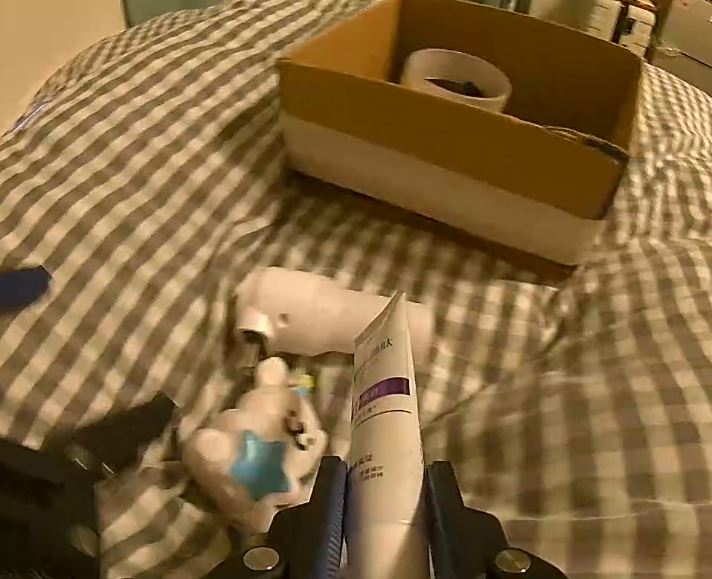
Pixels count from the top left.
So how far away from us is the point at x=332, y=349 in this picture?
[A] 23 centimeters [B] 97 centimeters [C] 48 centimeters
A
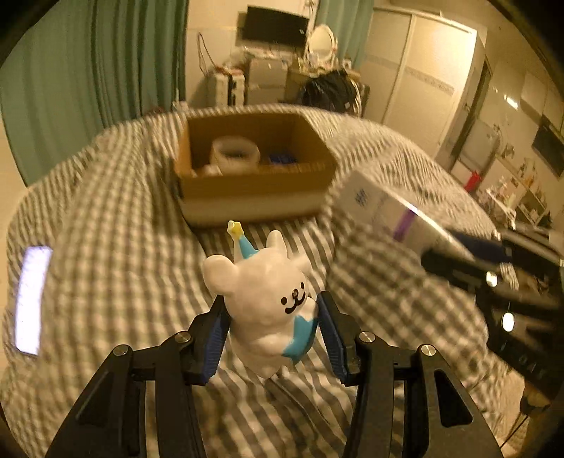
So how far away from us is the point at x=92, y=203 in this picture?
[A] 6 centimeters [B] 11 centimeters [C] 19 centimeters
C
